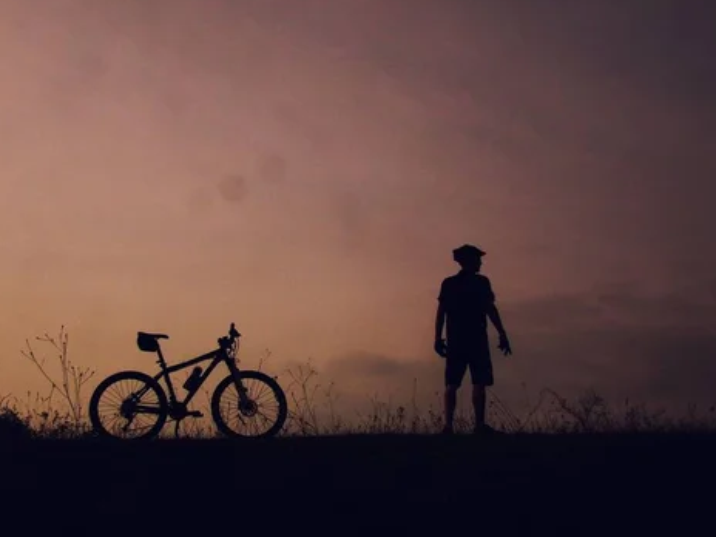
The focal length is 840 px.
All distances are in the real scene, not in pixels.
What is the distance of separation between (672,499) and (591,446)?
8.18 feet

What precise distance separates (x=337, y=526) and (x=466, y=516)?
1.22 metres

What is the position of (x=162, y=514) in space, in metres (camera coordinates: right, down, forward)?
(-1.79, 2.26, 7.60)

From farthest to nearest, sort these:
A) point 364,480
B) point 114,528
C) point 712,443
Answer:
point 712,443 > point 364,480 > point 114,528

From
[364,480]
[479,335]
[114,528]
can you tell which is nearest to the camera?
[114,528]

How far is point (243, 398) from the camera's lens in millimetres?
12966

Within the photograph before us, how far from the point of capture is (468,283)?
13.2 meters

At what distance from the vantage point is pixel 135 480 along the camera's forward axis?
8.60 m

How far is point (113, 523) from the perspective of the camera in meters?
7.37

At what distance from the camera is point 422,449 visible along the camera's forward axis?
34.0 ft

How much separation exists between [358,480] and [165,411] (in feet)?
17.6

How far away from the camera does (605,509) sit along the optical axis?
7.89 m

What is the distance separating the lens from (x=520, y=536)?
7.19 metres

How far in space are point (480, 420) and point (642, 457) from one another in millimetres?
3271

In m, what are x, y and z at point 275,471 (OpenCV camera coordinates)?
(-0.89, 2.19, 8.99)

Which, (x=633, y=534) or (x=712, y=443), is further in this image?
(x=712, y=443)

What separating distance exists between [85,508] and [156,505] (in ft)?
2.17

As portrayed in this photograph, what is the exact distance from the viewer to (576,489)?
27.6 ft

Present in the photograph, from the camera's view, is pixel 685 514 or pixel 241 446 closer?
pixel 685 514

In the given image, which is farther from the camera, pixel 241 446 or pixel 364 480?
pixel 241 446

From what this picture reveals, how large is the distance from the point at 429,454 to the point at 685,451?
3.07 m

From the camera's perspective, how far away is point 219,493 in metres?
8.17

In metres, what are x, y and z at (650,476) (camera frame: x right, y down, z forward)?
(3.09, 2.20, 8.95)
